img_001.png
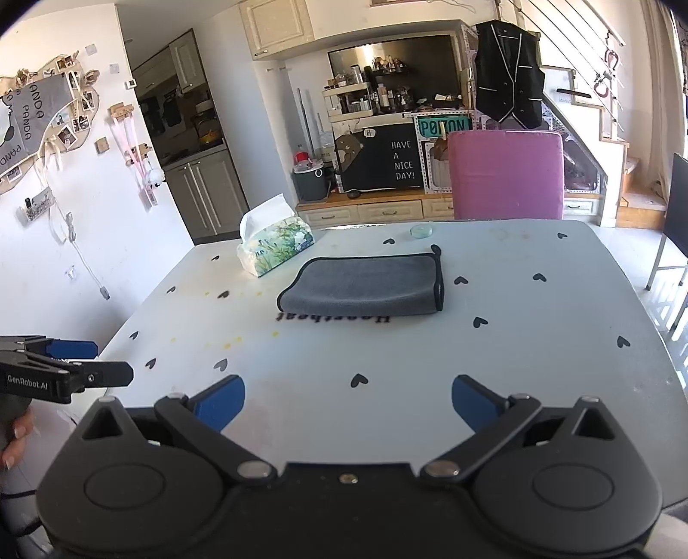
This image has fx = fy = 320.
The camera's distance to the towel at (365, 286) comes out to 24 in.
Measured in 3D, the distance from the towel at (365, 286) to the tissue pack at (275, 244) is 10 in.
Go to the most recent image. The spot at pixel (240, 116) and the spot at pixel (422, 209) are 61 in apart.
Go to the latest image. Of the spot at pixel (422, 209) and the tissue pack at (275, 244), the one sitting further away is the spot at pixel (422, 209).
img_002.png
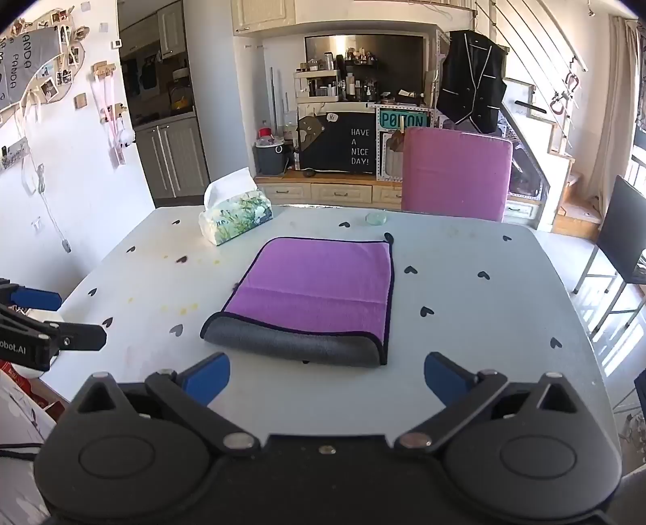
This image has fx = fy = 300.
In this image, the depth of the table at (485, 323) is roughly 18 in.
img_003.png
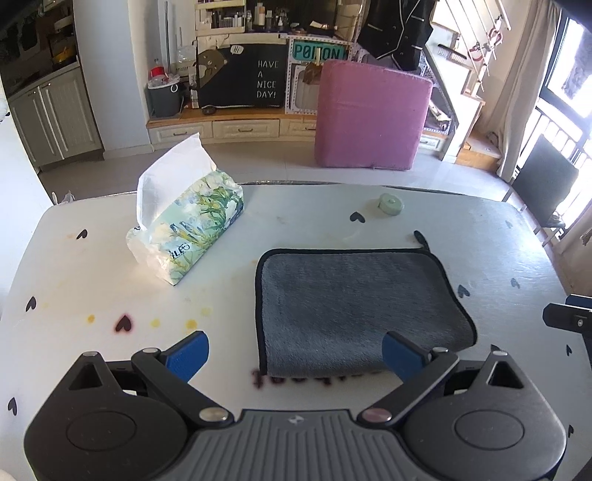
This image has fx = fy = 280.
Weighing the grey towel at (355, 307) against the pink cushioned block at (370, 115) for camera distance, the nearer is the grey towel.
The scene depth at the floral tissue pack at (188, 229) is 13 in.
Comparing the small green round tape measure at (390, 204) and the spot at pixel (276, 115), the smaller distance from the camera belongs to the small green round tape measure at (390, 204).
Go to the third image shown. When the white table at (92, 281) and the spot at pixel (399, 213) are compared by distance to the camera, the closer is the white table at (92, 281).
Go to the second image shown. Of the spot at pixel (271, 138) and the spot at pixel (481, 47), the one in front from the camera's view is the spot at pixel (481, 47).
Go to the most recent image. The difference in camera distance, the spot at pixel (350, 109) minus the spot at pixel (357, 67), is 8 in.
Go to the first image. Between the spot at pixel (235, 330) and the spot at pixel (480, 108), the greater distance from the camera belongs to the spot at pixel (480, 108).
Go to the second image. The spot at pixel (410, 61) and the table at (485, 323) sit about 92 in from each other.
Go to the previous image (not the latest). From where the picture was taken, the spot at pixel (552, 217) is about 78 in away.
